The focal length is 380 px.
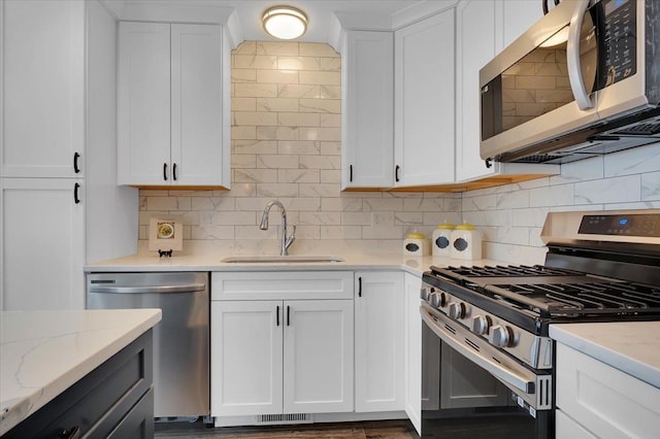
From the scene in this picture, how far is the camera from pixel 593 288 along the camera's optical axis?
3.89ft

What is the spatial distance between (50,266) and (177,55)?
1.39 m

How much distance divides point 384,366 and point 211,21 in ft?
7.48

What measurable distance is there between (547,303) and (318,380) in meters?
1.43

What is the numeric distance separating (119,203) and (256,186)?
86 cm

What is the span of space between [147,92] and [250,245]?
1161 mm

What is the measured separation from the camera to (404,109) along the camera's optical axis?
7.64ft

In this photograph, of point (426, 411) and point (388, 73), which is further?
point (388, 73)

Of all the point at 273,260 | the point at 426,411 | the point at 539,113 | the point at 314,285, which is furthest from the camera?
the point at 273,260

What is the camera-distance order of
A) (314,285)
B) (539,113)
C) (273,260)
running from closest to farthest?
1. (539,113)
2. (314,285)
3. (273,260)

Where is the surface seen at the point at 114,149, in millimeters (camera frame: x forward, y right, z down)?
(2260, -1289, -417)

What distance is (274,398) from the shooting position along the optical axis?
2037mm

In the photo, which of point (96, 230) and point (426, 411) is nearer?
point (426, 411)

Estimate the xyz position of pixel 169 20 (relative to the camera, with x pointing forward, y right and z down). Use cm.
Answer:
(228, -97, -121)

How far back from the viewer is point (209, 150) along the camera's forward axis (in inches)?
92.0

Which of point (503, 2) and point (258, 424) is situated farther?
point (258, 424)

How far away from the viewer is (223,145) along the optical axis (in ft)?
7.79

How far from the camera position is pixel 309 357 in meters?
2.05

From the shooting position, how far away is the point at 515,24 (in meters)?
1.61

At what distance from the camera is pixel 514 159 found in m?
1.62

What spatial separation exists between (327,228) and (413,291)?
94 cm

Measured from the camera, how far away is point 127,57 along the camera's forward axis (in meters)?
2.28

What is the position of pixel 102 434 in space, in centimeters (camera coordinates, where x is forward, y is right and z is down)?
(74, -45, 42)
